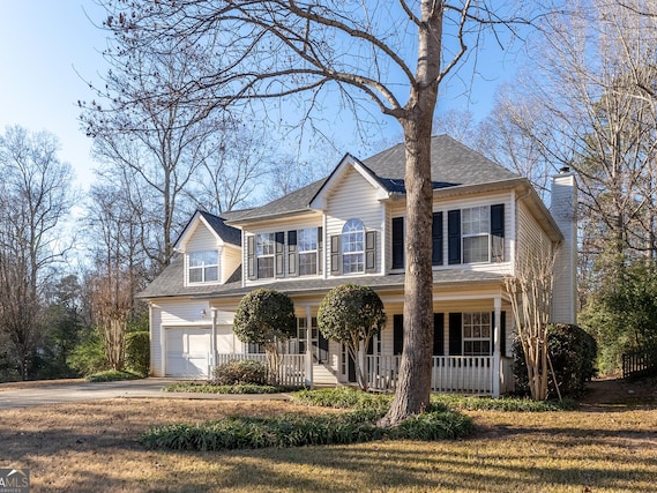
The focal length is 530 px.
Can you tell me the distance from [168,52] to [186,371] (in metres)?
15.2

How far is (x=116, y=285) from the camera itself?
22373 millimetres

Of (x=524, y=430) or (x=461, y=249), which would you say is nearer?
(x=524, y=430)

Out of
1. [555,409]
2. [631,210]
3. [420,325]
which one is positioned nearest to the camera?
[420,325]

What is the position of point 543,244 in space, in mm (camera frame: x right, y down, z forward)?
(6809, -73, 16959)

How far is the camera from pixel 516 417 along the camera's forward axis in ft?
32.2

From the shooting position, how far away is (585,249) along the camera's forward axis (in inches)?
933

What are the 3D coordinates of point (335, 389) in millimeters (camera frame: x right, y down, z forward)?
(171, 3551, 13235)

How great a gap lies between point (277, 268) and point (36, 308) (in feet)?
45.0

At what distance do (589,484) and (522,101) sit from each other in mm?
21756

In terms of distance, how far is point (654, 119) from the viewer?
60.8ft

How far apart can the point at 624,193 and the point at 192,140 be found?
511 inches

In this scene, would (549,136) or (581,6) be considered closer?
(581,6)

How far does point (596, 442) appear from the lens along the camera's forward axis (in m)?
7.31

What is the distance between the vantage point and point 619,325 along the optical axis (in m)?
17.6

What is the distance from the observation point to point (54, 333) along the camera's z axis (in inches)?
1109

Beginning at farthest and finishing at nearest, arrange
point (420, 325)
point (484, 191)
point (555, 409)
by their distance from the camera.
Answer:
point (484, 191) → point (555, 409) → point (420, 325)

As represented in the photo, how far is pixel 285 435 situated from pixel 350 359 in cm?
884

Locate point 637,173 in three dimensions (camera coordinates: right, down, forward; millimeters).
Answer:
(9276, -2180, 16051)

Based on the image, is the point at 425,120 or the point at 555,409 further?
the point at 555,409

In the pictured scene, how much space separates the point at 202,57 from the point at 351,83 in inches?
95.0

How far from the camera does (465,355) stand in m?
14.8

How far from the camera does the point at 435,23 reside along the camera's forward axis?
8.78m
